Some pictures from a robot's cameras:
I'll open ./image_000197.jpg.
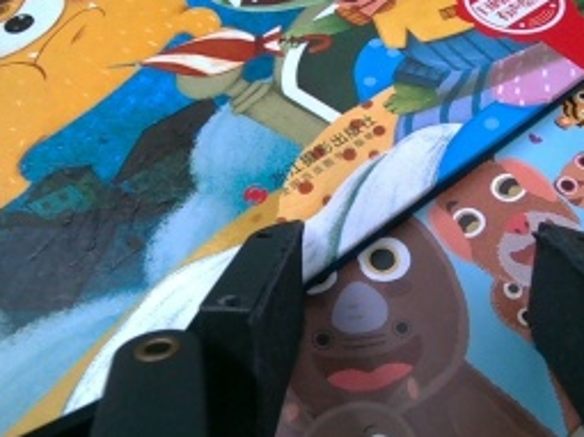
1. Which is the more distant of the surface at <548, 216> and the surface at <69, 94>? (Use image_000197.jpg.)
The surface at <69, 94>.
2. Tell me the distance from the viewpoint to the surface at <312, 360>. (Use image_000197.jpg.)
~10.5 cm.
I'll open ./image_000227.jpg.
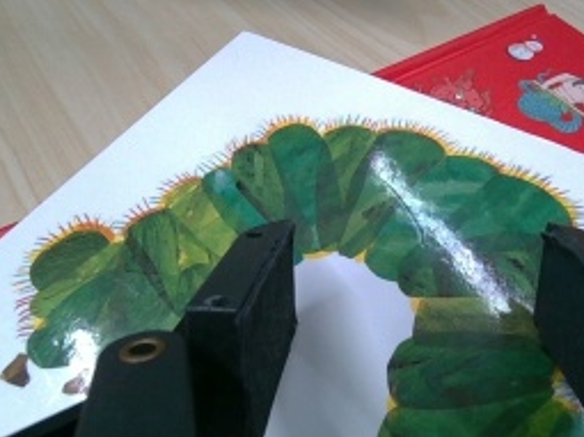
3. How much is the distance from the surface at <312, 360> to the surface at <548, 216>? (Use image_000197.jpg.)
~6.6 cm.
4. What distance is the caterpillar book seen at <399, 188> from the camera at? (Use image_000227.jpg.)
~12.5 cm.
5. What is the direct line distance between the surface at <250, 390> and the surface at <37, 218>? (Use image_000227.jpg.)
~9.3 cm.
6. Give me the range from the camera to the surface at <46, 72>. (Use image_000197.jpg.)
~14.4 cm.
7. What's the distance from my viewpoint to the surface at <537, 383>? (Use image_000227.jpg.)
~9.3 cm.
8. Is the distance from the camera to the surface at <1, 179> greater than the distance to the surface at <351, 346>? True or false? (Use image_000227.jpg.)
True.
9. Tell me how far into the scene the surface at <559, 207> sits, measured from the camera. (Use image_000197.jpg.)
~11.4 cm.
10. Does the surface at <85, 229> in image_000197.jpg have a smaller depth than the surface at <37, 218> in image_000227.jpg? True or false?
True.
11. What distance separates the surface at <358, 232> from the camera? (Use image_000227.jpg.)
~11.9 cm.
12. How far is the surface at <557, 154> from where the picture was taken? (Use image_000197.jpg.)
~12.2 cm.
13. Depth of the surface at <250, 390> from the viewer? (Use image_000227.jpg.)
~6.5 cm.
